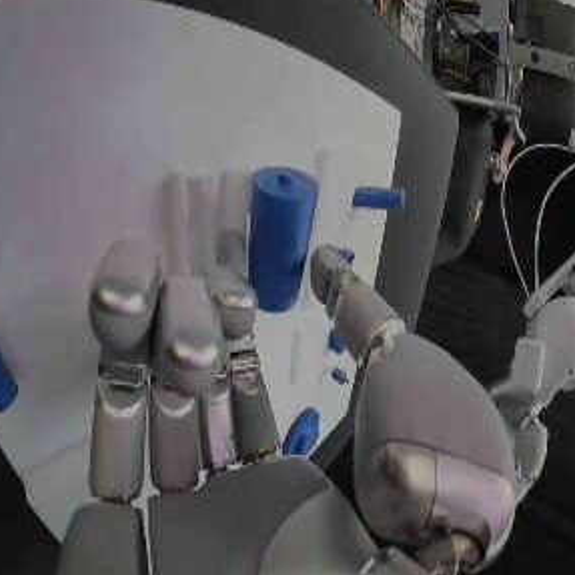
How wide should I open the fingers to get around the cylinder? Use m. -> 0.033
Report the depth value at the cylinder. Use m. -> 0.131
